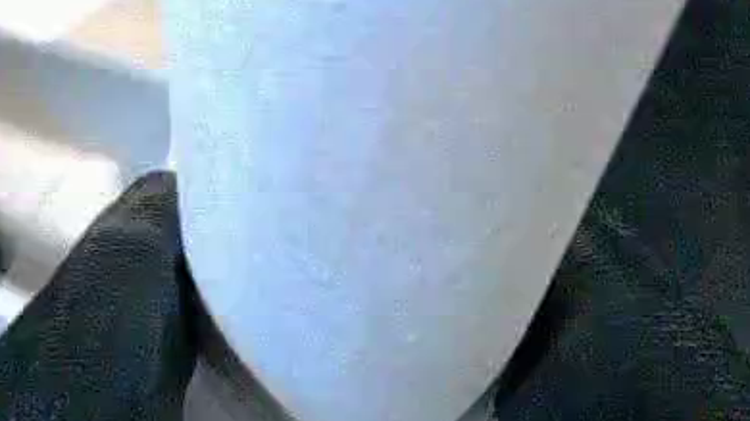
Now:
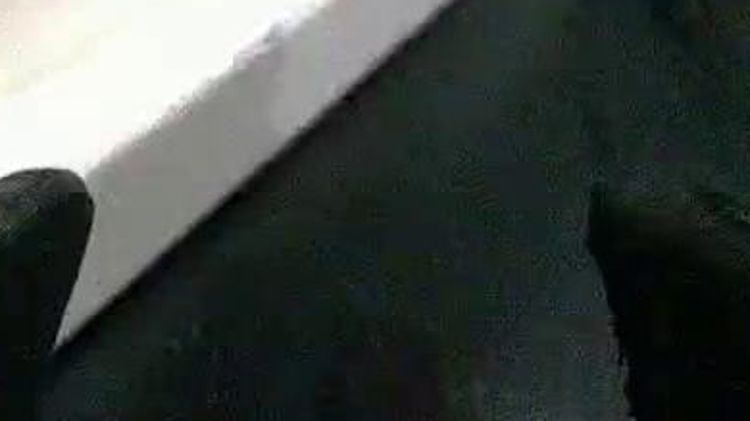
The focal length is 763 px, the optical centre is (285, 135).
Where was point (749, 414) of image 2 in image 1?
on the gripper
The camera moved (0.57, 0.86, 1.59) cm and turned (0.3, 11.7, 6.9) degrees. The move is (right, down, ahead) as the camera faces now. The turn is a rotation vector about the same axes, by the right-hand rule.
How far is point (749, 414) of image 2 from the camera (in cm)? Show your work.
In image 1: it moves with the camera, so can't triangulate
Depth by eye ≈ 7.2 cm
